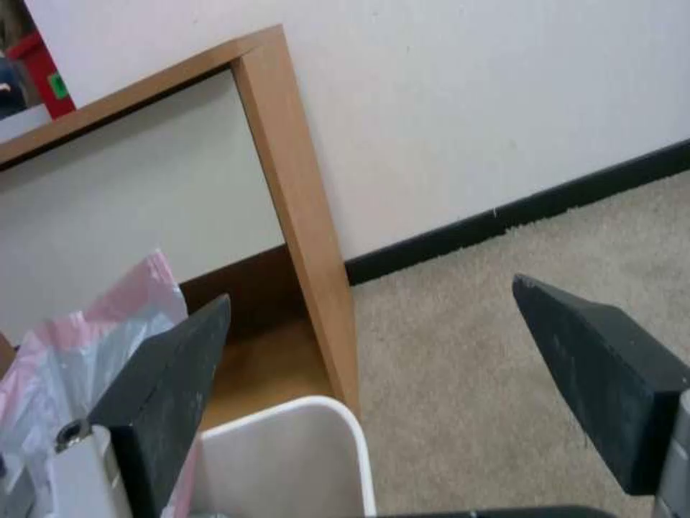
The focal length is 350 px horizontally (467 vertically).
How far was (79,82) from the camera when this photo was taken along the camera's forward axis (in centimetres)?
65.9

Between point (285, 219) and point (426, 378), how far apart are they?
1.166 feet

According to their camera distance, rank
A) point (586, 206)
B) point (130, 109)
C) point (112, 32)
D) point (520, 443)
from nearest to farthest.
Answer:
point (130, 109)
point (520, 443)
point (112, 32)
point (586, 206)

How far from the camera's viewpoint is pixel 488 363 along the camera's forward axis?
0.605 metres

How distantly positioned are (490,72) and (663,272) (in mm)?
419

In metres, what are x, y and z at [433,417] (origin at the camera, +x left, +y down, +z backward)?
(-0.140, 0.187, -0.563)

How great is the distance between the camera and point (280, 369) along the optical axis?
0.614 meters

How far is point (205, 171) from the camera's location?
38.2cm

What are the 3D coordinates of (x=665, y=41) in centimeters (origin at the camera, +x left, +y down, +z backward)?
(-64.8, -33.6, -70.7)

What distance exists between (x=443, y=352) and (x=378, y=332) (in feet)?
0.479

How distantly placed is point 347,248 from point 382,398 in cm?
29.6

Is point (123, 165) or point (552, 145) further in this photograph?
point (552, 145)

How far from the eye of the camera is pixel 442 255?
0.852 m

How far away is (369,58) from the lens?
680mm

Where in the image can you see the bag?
(86, 346)

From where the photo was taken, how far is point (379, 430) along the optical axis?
0.574 metres

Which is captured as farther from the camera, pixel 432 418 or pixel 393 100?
pixel 393 100

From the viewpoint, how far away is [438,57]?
0.690m
